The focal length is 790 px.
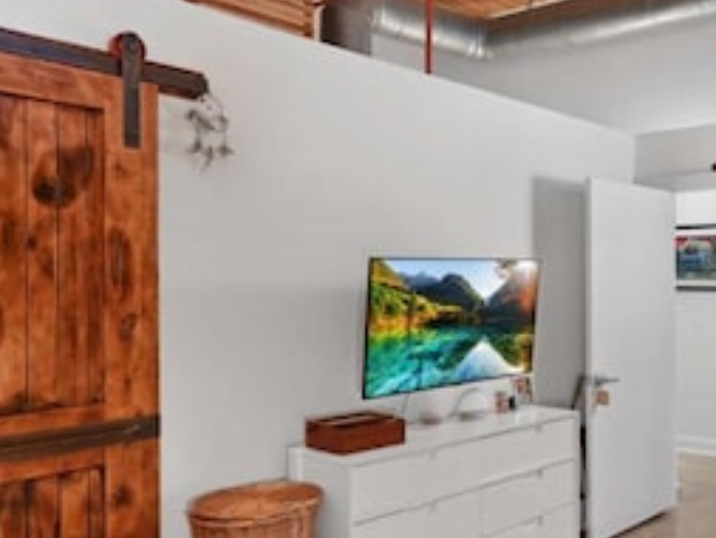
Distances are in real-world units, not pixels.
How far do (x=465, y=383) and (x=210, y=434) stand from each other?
1068 mm

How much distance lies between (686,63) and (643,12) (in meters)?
0.60

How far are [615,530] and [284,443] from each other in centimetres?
196

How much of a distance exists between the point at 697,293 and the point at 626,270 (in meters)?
2.13

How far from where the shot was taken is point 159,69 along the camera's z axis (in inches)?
107

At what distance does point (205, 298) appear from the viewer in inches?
113

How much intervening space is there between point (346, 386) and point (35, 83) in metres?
1.49

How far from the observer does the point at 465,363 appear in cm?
337

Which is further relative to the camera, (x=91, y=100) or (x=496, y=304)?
(x=496, y=304)

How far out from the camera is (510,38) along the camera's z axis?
511 cm

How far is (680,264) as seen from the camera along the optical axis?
5.86 meters

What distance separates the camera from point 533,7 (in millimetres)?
5351

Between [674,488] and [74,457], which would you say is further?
[674,488]

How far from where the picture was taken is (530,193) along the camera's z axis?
3.96 m

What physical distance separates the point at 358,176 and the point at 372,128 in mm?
216

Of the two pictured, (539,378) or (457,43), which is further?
(457,43)

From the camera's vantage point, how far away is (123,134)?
2.65m

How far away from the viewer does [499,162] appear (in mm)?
3806

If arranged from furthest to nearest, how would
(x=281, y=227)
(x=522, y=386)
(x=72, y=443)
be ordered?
(x=522, y=386) > (x=281, y=227) > (x=72, y=443)

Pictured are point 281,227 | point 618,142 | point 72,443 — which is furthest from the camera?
point 618,142

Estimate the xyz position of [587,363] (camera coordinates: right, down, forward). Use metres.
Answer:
(1.17, 0.49, 3.88)

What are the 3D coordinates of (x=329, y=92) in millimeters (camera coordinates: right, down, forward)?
(-82, -689, 3161)

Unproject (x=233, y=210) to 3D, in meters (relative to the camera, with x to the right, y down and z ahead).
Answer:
(-0.39, -0.21, 2.92)
